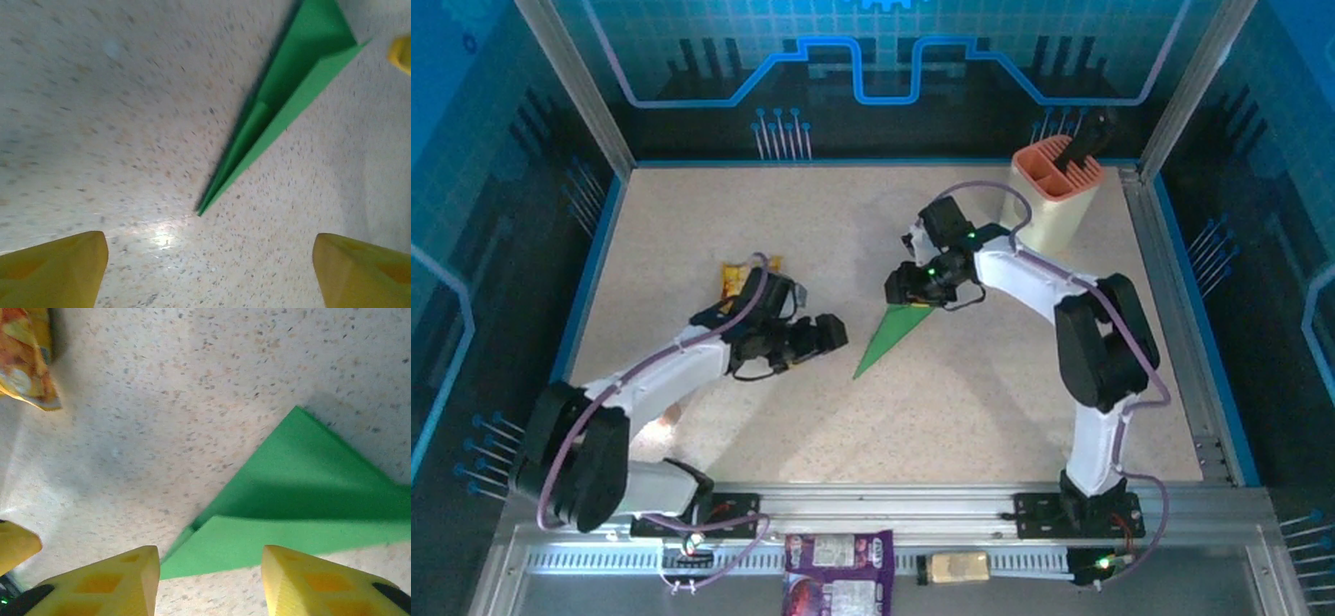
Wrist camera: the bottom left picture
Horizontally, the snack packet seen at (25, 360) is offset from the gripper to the left.
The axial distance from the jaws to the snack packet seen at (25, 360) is 6.3 inches.
